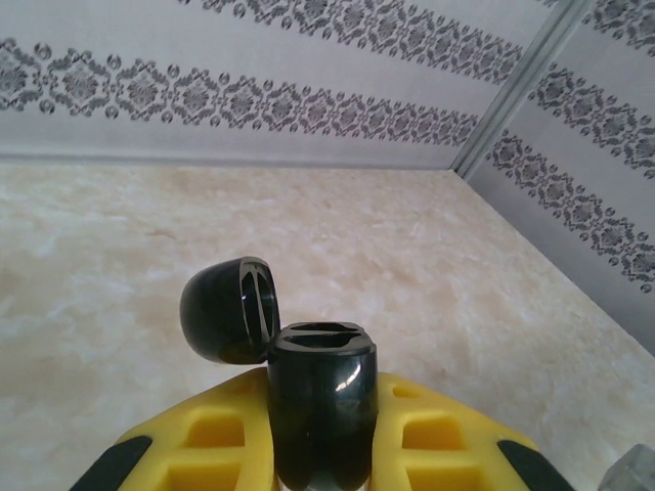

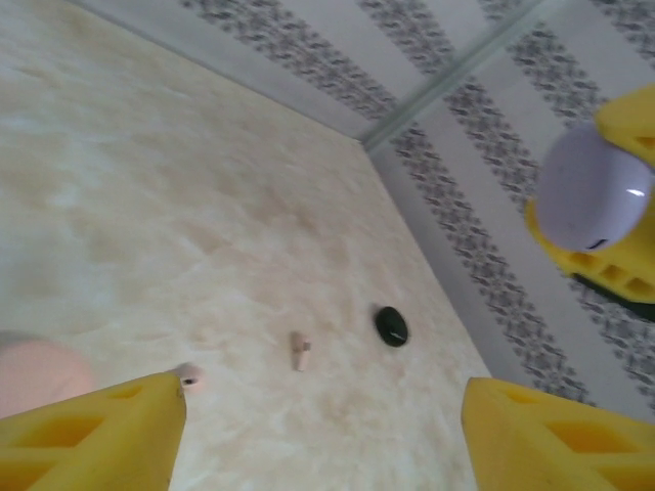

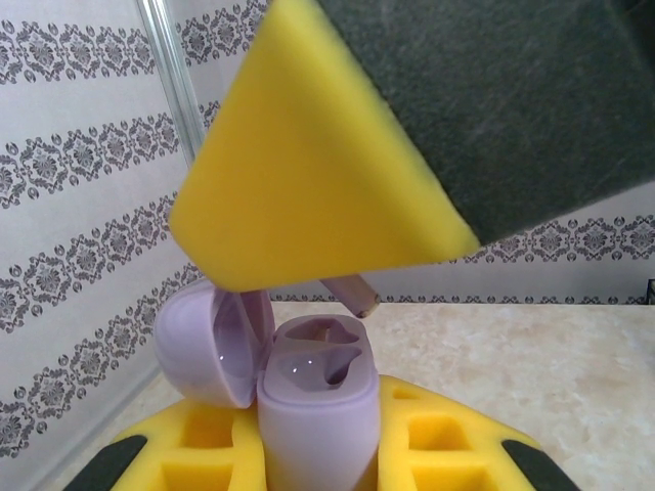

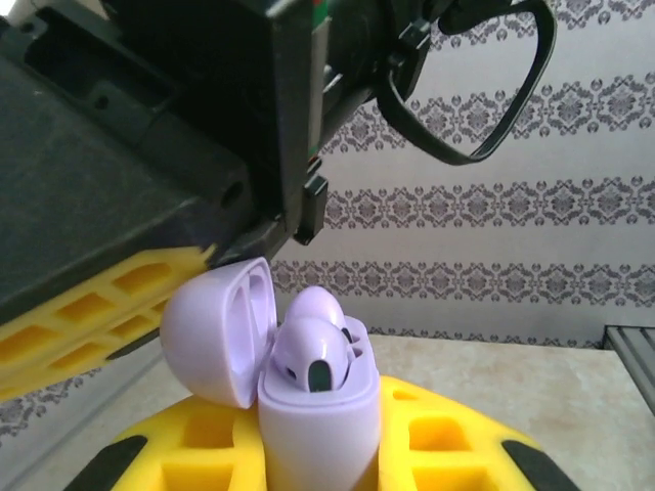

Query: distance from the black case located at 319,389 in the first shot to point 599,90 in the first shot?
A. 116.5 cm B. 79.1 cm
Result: B.
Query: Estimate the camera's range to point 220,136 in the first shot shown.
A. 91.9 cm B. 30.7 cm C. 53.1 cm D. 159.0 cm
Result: C.
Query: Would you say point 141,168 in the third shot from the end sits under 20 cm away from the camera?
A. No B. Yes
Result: A.
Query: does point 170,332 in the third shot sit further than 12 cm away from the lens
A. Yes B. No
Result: B.
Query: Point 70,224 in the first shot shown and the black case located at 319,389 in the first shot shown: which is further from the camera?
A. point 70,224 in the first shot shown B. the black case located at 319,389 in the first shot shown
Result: A.
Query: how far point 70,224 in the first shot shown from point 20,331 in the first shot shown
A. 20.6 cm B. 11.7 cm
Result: B.
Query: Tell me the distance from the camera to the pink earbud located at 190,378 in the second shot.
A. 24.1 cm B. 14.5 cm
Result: A.
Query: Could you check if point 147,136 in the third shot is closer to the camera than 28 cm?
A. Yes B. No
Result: B.
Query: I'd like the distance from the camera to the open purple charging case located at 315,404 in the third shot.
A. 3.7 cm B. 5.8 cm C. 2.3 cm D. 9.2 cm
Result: B.
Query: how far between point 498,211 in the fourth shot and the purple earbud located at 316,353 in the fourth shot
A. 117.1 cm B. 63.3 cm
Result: B.
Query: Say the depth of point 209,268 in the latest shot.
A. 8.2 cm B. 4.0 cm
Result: A.
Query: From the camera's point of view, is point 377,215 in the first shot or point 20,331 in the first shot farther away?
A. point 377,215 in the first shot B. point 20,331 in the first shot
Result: A.
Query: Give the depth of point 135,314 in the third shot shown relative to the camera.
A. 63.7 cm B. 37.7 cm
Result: A.
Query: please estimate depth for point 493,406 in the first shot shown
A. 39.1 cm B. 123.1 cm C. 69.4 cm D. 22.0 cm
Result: A.
